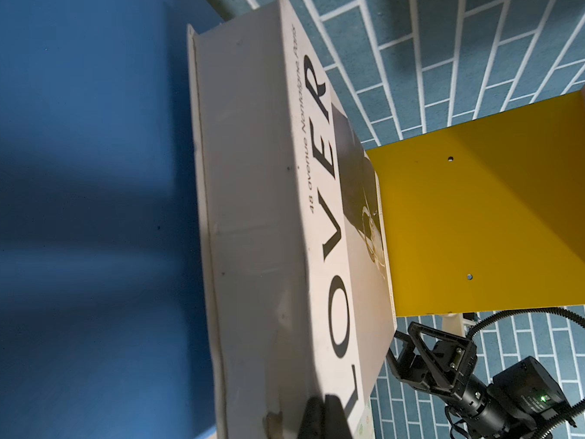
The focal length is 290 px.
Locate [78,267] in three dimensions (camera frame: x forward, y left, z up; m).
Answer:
(0.089, 0.060, -0.013)

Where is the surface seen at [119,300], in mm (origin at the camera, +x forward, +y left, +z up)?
(96, 54, -24)

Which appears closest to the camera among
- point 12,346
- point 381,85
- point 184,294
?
point 12,346

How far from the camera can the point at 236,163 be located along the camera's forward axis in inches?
4.40

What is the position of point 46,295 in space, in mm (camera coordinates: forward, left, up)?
(81, 63, -19)

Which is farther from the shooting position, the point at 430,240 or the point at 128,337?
the point at 430,240

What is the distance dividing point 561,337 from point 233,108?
3.235 ft

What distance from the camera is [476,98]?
420 mm

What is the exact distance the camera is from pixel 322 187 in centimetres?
12.2

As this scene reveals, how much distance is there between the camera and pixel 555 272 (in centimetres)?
26.8

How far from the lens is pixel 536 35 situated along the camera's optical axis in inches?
12.12

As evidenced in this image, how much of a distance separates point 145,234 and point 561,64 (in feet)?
1.667

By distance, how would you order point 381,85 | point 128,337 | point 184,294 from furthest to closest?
1. point 381,85
2. point 184,294
3. point 128,337

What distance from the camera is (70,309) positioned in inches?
3.33

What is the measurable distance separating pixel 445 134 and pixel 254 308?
1.077 feet

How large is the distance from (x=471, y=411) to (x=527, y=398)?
0.069 m

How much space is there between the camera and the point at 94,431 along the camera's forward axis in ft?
0.272

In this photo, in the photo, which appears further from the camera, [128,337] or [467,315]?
[467,315]

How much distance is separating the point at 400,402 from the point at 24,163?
40.22 inches

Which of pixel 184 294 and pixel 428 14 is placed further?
pixel 428 14

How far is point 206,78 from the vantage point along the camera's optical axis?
0.122 metres

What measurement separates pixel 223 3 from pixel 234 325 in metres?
0.251

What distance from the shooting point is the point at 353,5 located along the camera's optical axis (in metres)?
0.265
